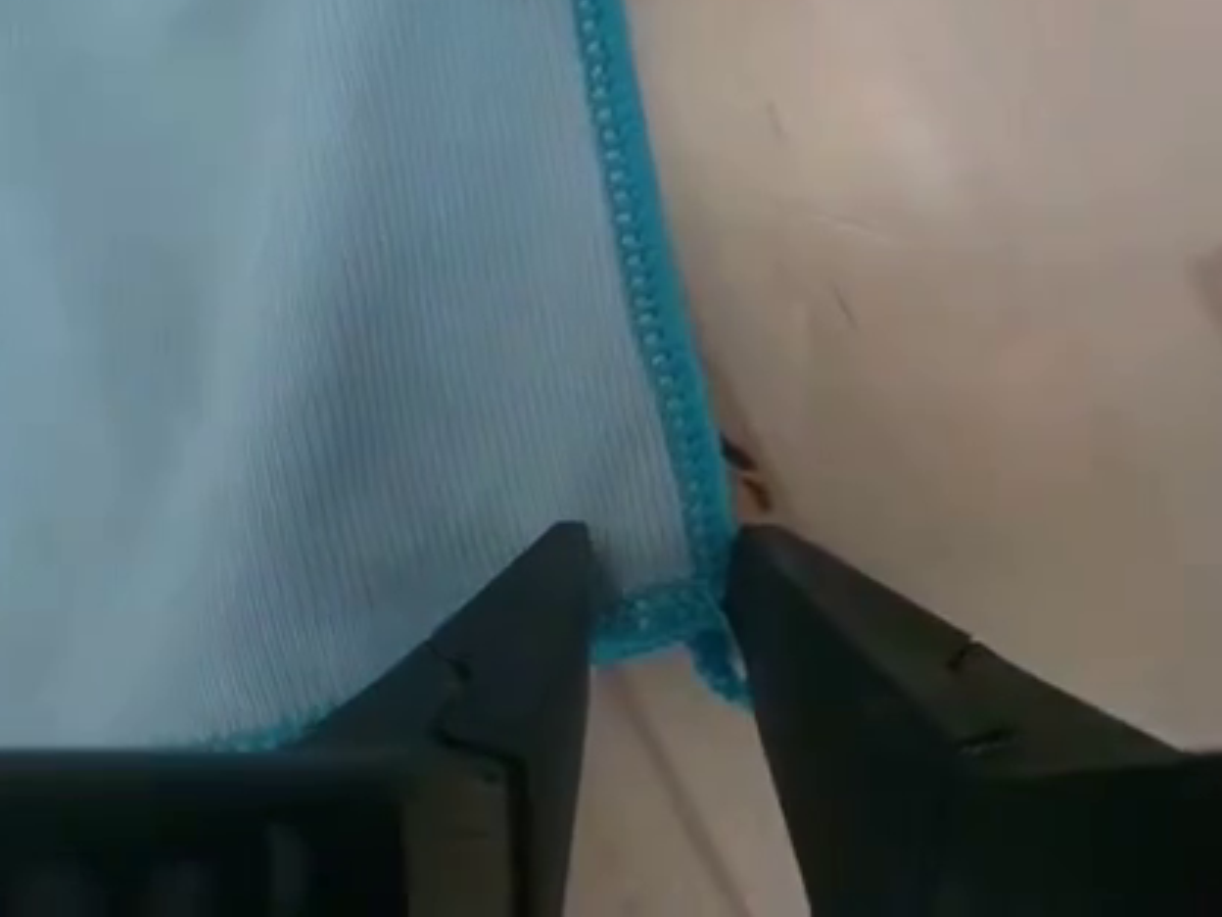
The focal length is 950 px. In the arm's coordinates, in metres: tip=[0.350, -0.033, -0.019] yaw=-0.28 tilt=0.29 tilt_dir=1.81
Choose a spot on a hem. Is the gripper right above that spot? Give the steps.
Hem: at (647, 360)
Where the gripper would land: (668, 556)
Error right in the picture ≈ -0.003 m
Error up in the picture ≈ 0.023 m
Picture right, in the arm's axes = (cos(yaw), sin(yaw)) = (cos(-0.28), sin(-0.28)) = (0.961, -0.276)
Picture up, in the arm's axes = (-sin(yaw), cos(yaw)) = (0.276, 0.961)
Move = error right × picture right + error up × picture up = -0.003 × (0.961, -0.276) + 0.023 × (0.276, 0.961) = (0.003, 0.023) m
Goal = tip + move = (0.350, -0.033) + (0.003, 0.023) = (0.353, -0.010) m
Distance to move = √(0.003² + 0.023²) = 0.023 m
Lined up (within 0.02 m)? 0.023 ≥ 0.02, so no
